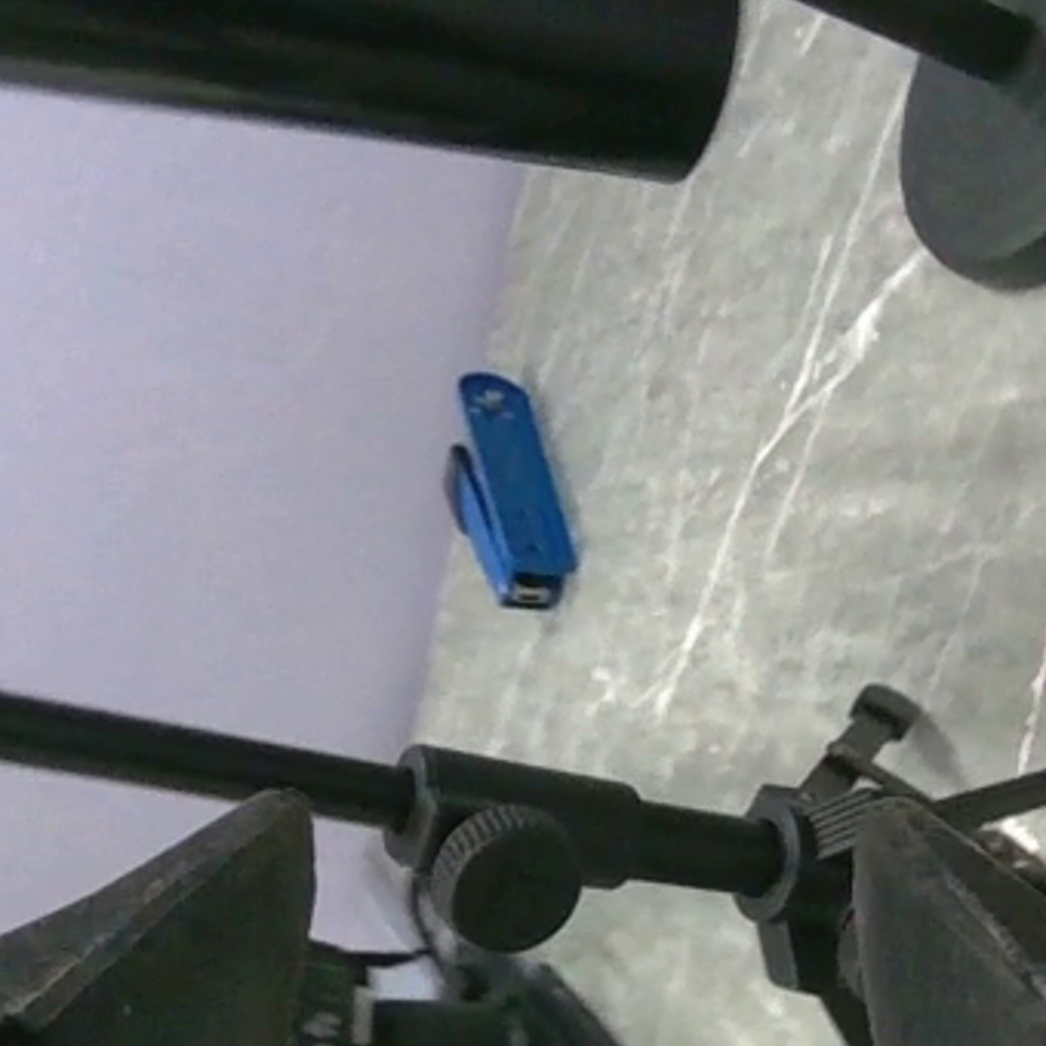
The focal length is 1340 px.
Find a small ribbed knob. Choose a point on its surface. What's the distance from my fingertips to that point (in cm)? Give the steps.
Where the fingertips would meet: pixel (584, 820), depth ≈ 14.9 cm
Small ribbed knob: pixel (509, 872), depth ≈ 20.0 cm
Forward = object depth - fingertip depth = 20.0 - 14.9 = 5.1 cm
Right of the fingertips ≈ -1.3 cm
Down from the fingertips ≈ 1.4 cm
Total distance = sqrt(forward^2 + right^2 + down^2) = sqrt(5.1^2 + (-1.3)^2 + 1.4^2) = 5.4 cm
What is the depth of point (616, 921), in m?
0.51
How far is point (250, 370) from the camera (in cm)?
73.7
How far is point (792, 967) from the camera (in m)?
0.24
